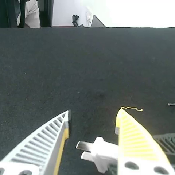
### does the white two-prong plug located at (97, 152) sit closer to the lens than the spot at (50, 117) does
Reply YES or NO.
YES

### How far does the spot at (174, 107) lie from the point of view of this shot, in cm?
31.2 cm

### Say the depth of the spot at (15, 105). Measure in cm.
25.4 cm

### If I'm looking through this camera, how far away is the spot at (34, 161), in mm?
77 mm

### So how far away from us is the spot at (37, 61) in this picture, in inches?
12.8 in

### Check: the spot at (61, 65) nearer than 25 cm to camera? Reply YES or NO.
NO

